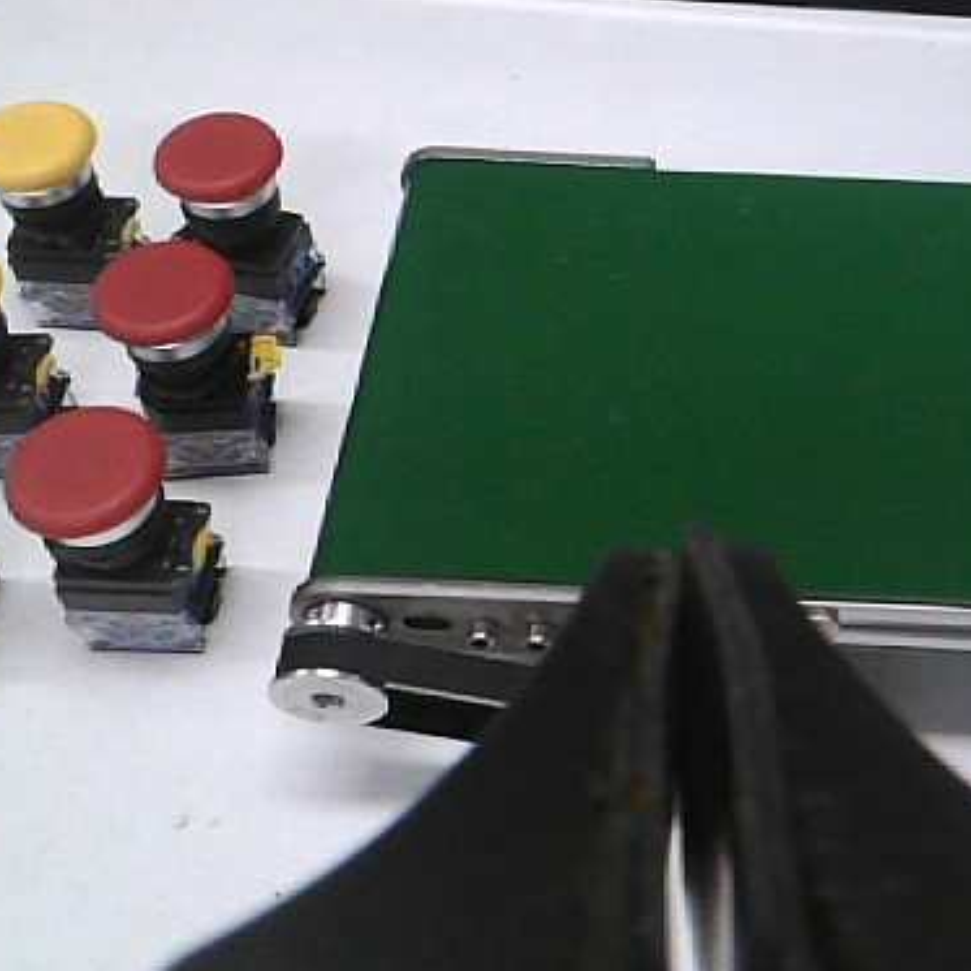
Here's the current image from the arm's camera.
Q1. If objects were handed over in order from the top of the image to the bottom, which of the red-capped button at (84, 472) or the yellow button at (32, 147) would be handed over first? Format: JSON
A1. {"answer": "the yellow button"}

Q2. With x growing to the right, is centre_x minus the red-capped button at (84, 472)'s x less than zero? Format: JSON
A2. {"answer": "no"}

